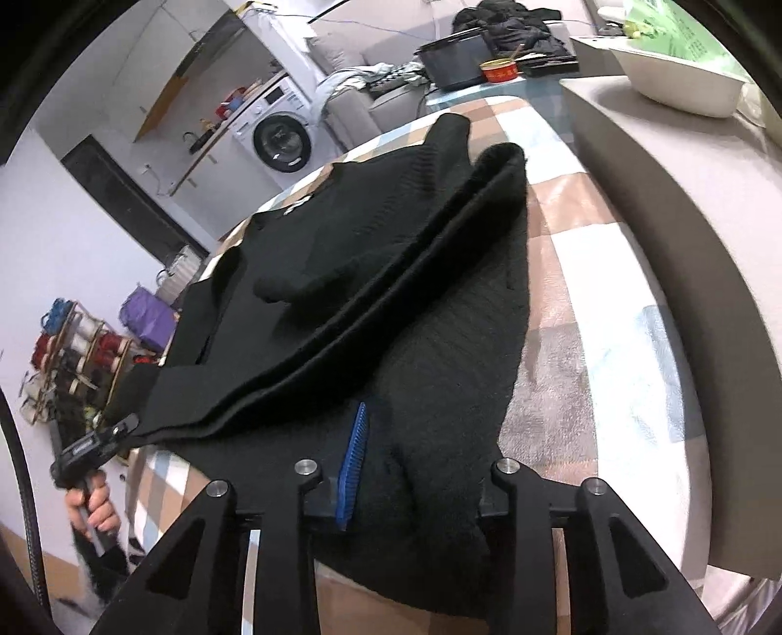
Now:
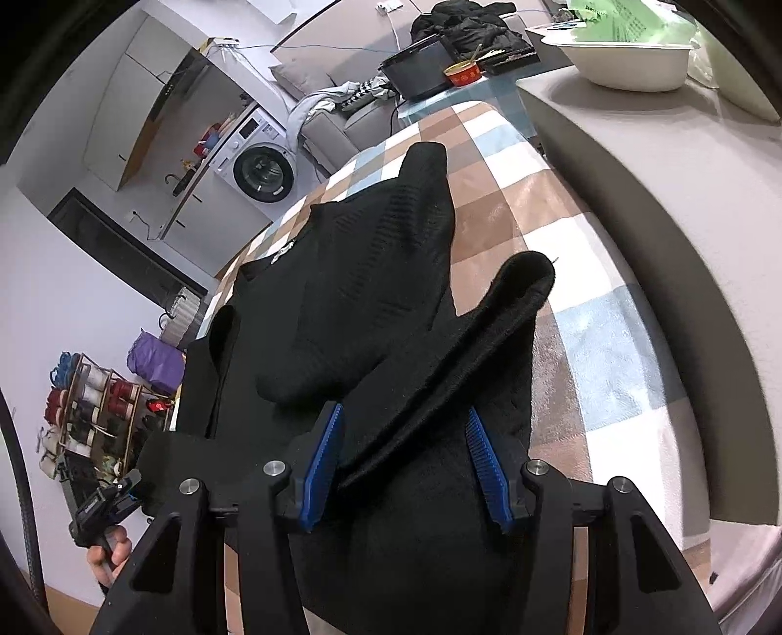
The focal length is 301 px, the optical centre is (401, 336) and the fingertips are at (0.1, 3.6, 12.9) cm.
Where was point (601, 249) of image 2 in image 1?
[633, 262]
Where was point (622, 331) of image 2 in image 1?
[648, 353]
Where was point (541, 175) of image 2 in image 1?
[576, 176]
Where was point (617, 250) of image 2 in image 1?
[650, 268]
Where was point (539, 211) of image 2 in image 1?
[570, 212]
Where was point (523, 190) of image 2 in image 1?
[555, 188]
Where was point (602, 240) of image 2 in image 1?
[635, 252]
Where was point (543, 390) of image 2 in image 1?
[558, 405]
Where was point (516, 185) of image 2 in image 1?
[548, 183]
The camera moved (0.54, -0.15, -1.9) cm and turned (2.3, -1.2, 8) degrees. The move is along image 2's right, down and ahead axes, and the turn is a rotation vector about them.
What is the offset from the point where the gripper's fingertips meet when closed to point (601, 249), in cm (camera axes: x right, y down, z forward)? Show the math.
Match in image 1: (633, 262)
Lens distortion: too large to triangulate
Depth by eye ~ 13.9 cm
Right of the camera ~ 11.5 cm
Down from the camera ~ -5.0 cm
Offset = (right, down, depth) - fingertips = (11.5, -5.0, 13.9) - (0.1, 3.6, 12.9) = (11.4, -8.6, 1.0) cm
Between the fingers? no
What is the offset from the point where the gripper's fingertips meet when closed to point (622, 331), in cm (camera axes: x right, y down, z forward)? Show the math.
Match in image 1: (648, 353)
Lens distortion: too large to triangulate
Depth by eye ~ 11.6 cm
Right of the camera ~ 10.6 cm
Down from the camera ~ -0.3 cm
Offset = (right, down, depth) - fingertips = (10.6, -0.3, 11.6) - (0.1, 3.6, 12.9) = (10.5, -3.9, -1.3) cm
Between the fingers? no
